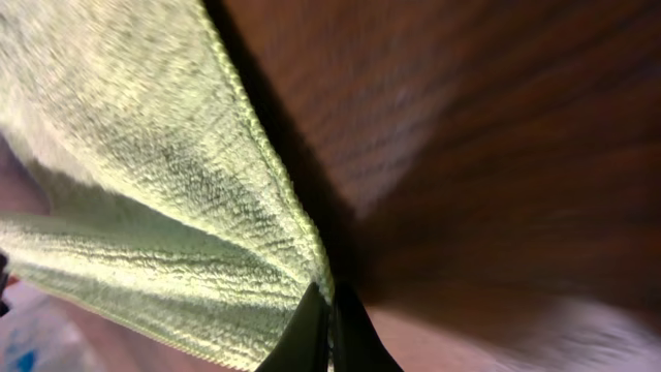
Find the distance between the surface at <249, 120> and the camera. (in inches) Depth: 3.5 inches.
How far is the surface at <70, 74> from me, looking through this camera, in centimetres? Its depth is about 14.7 centimetres.
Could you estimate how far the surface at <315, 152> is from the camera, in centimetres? The depth is 8.3 centimetres.
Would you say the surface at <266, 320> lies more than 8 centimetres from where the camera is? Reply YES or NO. YES
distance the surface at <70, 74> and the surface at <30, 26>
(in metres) It comes to 0.033 metres.
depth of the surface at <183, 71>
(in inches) About 3.9 inches from the camera.
